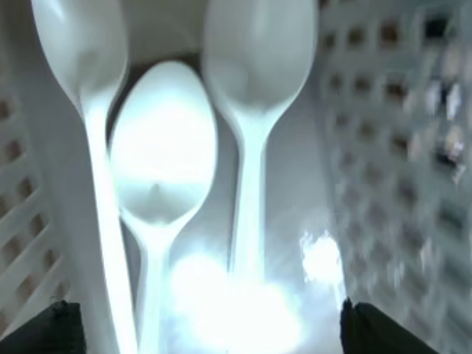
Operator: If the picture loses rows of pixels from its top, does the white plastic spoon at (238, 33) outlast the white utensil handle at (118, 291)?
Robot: No
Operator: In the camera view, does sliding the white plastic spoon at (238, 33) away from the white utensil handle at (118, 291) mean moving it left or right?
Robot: Right
